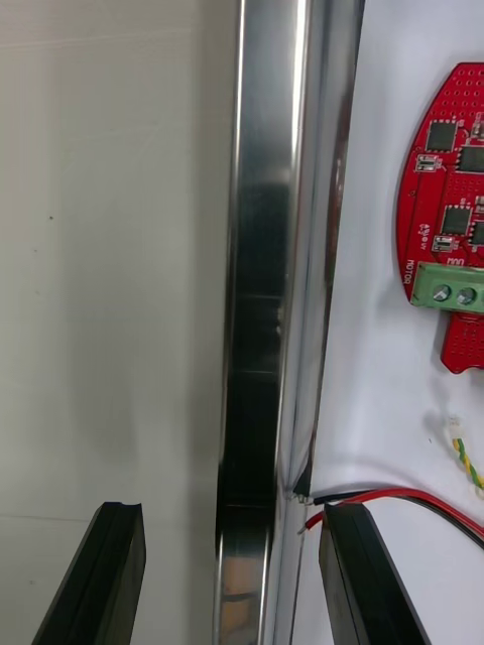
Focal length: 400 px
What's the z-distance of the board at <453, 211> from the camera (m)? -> 0.089 m.
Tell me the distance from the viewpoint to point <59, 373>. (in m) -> 0.109 m.
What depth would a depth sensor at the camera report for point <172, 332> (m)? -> 0.104 m.
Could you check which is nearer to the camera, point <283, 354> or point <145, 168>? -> Point <283, 354>.
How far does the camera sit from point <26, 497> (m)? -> 0.120 m.
